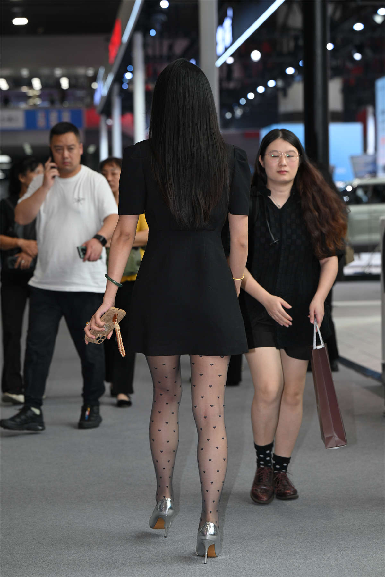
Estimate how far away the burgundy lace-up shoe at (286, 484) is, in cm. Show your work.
Edge pixels: (285, 472), (285, 500)
True size parallel to the image plane ≈ 12.4 cm
Size in pixels = 500 - 472 = 28 px
Focal length ≈ 1520 px
Distance from the camera = focal length · true size / size in pixels = 1520 · 12.4 / 28 = 673.1 cm
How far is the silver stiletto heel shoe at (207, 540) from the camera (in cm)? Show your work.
Edge pixels: (206, 522), (206, 562)
True size parallel to the image plane ≈ 14.2 cm
Size in pixels = 562 - 522 = 40 px
Distance from the camera = focal length · true size / size in pixels = 1520 · 14.2 / 40 = 539.6 cm
